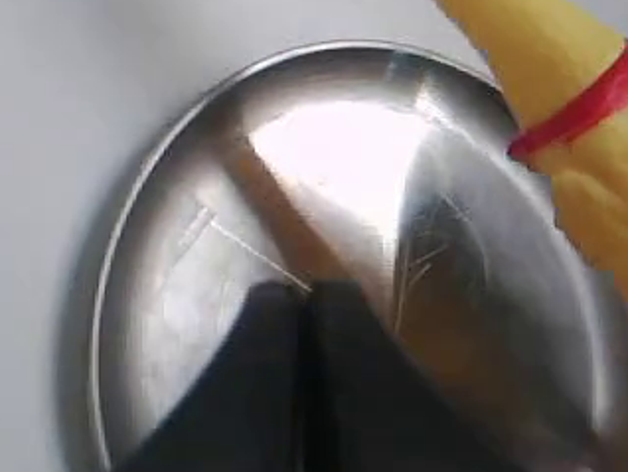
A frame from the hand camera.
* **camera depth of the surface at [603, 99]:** 22.7 cm.
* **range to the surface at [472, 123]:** 42.7 cm.
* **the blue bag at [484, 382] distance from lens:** No blue bag in view.
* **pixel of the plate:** [230, 196]
